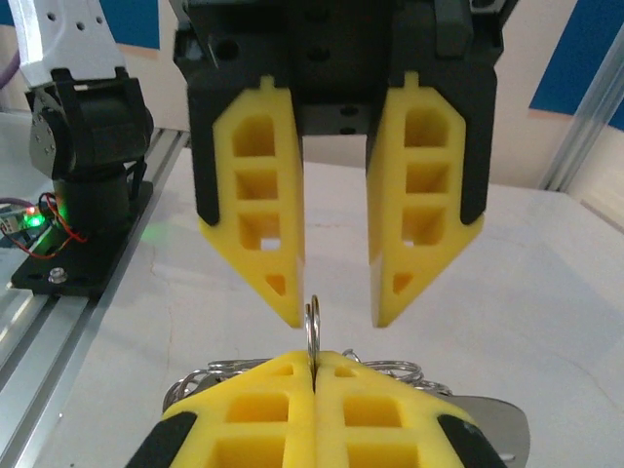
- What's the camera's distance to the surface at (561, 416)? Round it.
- I'd say 29 centimeters.
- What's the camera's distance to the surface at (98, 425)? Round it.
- I'd say 23 centimeters.
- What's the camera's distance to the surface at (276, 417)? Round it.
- I'd say 7 centimeters.
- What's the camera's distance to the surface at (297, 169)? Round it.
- I'd say 11 centimeters.
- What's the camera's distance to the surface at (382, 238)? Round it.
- I'd say 10 centimeters.
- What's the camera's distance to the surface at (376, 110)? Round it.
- I'd say 12 centimeters.
